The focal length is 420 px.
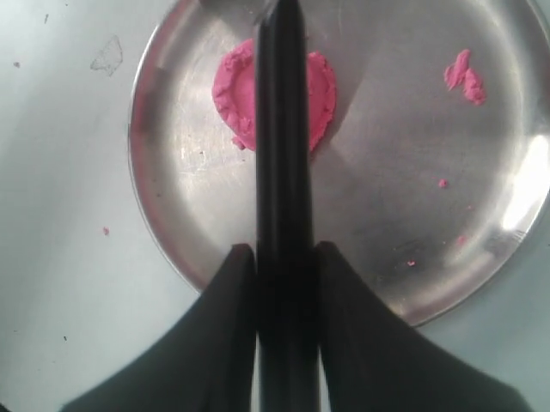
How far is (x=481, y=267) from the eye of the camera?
0.233m

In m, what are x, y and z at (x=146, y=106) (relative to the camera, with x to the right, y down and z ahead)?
(-0.093, -0.059, 0.310)

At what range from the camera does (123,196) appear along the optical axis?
12.68 inches

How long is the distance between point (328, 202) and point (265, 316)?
0.535 feet

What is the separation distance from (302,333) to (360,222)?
0.158 m

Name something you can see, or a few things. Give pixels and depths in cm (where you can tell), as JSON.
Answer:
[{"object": "pink dough", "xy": [232, 91], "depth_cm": 27.6}, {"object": "black knife", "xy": [281, 129]}]

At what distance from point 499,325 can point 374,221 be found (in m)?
0.089

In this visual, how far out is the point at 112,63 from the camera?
34.4cm

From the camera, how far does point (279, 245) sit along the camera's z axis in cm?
11.2

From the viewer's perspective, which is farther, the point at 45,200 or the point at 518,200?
the point at 45,200

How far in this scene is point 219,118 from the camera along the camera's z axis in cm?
29.7

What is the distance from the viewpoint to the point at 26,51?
1.228 ft

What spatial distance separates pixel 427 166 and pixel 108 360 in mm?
255

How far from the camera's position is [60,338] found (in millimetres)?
319

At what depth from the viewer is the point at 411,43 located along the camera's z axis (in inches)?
10.47

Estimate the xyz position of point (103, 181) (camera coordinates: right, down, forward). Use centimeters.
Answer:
(-13.2, -0.4, 33.0)

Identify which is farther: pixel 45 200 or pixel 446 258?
pixel 45 200

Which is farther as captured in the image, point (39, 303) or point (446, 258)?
point (39, 303)
